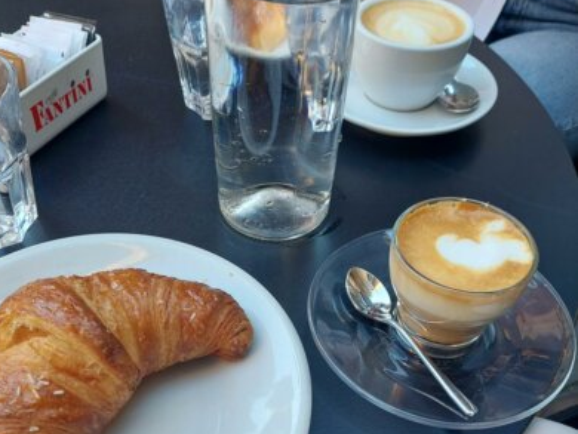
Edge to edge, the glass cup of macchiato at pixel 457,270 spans 64 millimetres.
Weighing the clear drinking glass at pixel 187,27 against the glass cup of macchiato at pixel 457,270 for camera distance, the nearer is the glass cup of macchiato.
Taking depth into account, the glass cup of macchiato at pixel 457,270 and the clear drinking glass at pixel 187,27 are 215 millimetres apart.
